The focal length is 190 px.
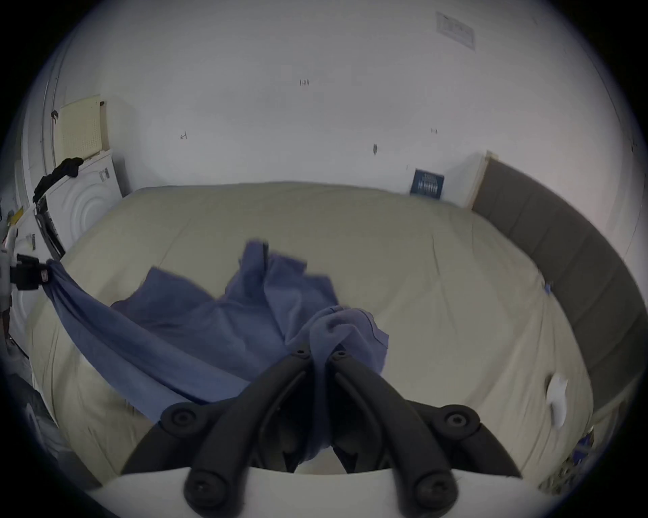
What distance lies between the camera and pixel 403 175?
82.9 cm

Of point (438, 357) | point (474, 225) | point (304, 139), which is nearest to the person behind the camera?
point (438, 357)

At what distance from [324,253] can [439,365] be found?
30.8cm

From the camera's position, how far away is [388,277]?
37.0 cm

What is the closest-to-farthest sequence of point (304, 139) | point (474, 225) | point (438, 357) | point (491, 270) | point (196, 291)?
point (438, 357)
point (196, 291)
point (491, 270)
point (474, 225)
point (304, 139)

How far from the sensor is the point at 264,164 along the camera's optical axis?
2.673 ft

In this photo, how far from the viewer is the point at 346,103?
2.075ft

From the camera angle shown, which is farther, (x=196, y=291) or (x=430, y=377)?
(x=196, y=291)

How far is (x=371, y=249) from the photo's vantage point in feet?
1.438

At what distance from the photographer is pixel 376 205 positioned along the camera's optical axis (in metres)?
0.644

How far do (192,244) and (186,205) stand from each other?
305mm

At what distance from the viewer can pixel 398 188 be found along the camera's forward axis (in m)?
0.870

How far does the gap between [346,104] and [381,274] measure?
0.734 metres

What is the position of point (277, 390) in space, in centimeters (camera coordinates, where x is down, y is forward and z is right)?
(5.1, 6.2, -1.8)

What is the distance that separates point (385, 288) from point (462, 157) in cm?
90.7

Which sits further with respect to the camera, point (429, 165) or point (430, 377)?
point (429, 165)

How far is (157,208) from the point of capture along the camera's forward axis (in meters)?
0.572

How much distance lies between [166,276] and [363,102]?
2.993ft

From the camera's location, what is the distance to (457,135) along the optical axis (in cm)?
65.7

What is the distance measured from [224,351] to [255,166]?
857mm

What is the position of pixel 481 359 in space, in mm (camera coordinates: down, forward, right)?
(172, 226, 269)

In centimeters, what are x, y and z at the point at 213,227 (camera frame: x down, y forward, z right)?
(-8.7, 47.0, -30.5)

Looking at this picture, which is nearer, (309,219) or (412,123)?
(309,219)
